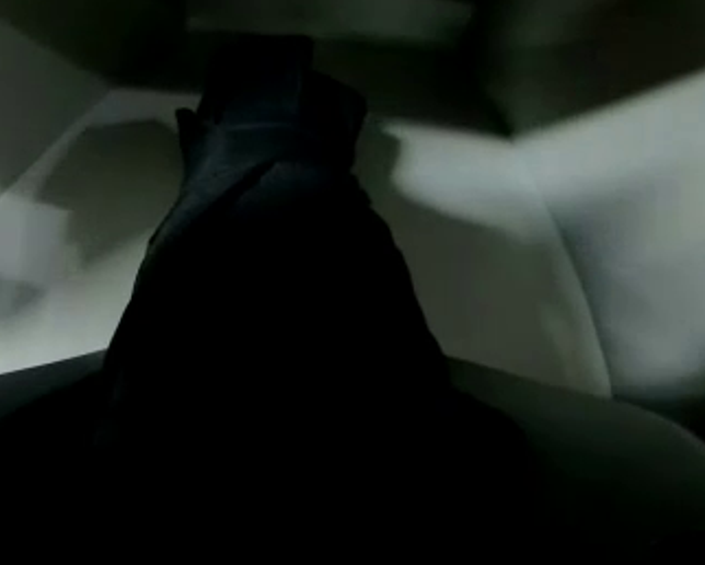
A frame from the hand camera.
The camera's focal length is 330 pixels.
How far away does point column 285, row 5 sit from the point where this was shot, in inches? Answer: Approximately 9.9 in.
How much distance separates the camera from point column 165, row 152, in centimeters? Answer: It's roughly 16.8 cm from the lens.
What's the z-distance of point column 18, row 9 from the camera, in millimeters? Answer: That's 75 mm.
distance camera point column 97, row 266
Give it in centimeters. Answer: It's 12.6 cm away.
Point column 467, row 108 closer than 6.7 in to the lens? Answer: Nope.
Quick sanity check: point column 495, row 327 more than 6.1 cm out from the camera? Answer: Yep.
